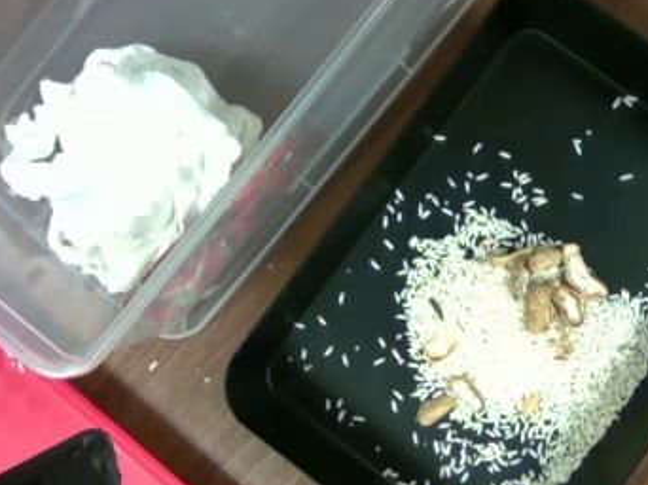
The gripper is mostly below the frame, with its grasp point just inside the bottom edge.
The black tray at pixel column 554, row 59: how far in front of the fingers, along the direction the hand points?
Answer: 27.6 centimeters.
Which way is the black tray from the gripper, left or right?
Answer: Right.
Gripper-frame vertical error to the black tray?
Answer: Up by 2.0 centimeters.
